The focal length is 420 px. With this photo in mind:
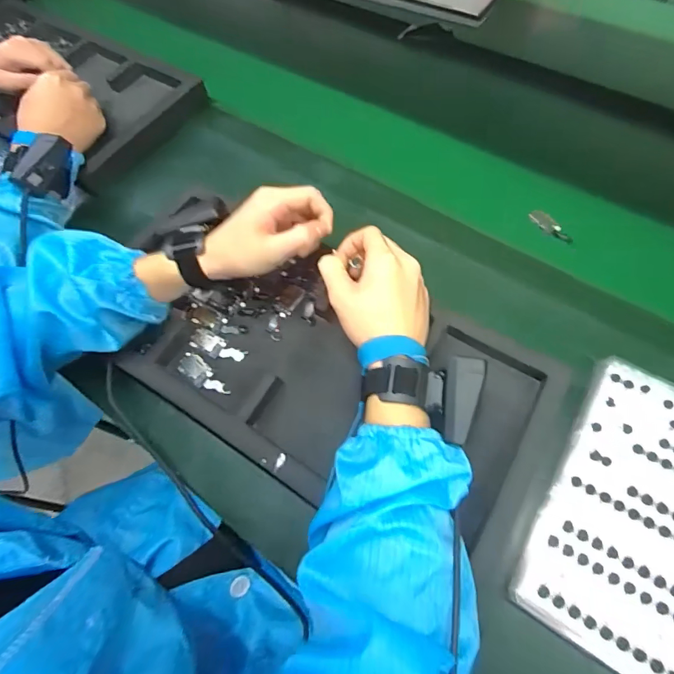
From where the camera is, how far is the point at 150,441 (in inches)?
17.61

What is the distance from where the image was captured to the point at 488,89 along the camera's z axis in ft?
2.169

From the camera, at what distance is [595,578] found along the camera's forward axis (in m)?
0.316

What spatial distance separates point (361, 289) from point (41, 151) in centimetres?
41.5

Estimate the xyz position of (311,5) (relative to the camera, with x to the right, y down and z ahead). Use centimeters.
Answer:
(-4.7, -62.8, 75.7)

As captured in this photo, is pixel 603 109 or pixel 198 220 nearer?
pixel 198 220

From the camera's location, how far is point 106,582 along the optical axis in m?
0.293

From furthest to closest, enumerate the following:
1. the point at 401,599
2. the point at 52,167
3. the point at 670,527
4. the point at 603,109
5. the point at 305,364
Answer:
the point at 603,109, the point at 52,167, the point at 305,364, the point at 670,527, the point at 401,599

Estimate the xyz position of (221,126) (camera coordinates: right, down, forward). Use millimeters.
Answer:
(-162, -304, 606)

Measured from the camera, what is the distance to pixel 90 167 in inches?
22.52

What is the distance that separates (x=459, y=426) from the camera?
336mm

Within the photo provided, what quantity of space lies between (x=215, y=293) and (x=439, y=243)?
26.0cm

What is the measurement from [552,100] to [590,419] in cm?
54.1

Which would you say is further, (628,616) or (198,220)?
(198,220)

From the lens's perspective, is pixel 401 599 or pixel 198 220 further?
pixel 198 220

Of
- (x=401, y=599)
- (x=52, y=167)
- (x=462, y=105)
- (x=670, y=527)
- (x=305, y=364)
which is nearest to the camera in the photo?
(x=401, y=599)

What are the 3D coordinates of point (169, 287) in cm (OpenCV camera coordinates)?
(-16.0, -5.1, 43.3)

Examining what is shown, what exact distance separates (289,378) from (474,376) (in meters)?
0.181

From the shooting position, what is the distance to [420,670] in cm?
23.4

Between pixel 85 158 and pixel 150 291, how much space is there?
278 mm

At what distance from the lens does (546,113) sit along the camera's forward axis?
62.8 centimetres

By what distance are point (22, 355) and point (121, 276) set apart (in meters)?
0.113

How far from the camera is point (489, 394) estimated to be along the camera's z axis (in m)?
0.393
